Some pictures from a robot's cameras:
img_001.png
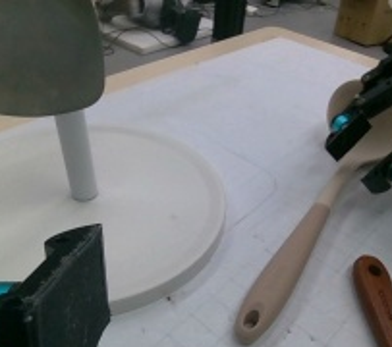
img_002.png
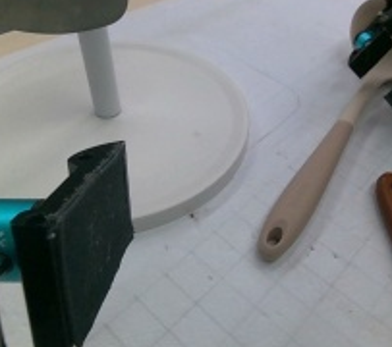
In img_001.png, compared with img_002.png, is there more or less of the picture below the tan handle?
Less
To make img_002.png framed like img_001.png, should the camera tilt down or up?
Up
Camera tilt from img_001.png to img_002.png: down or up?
Down
